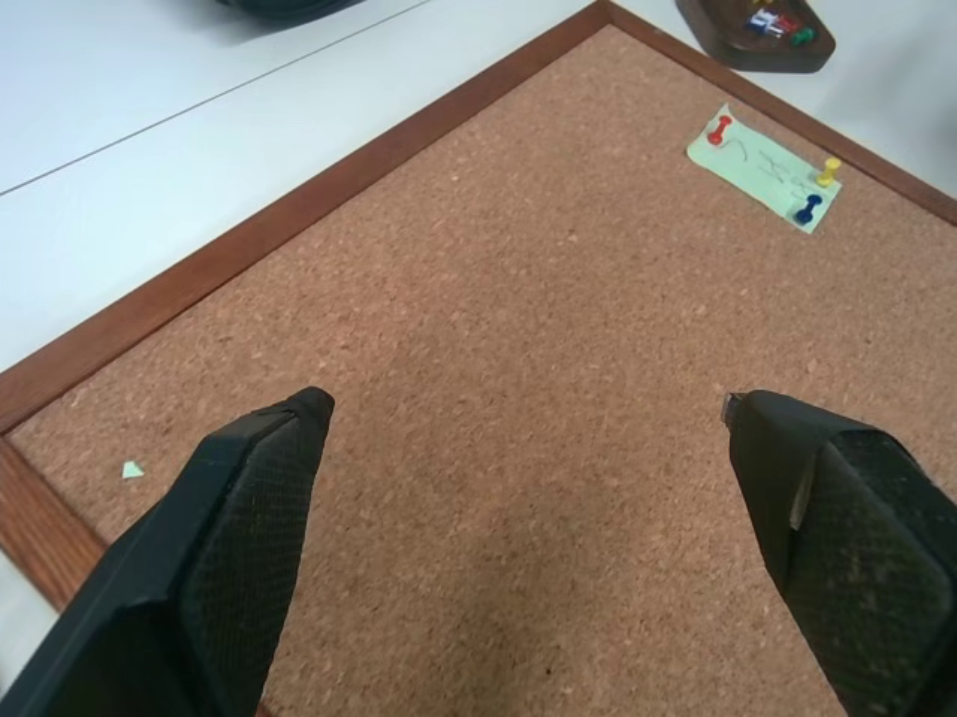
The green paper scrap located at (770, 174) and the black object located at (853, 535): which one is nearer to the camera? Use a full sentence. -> When the green paper scrap located at (770, 174) and the black object located at (853, 535) are compared by distance to the camera, the closer is the black object.
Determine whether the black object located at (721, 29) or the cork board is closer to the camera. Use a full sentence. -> Looking at the black object located at (721, 29) and the cork board, the camera sits closer to the cork board.
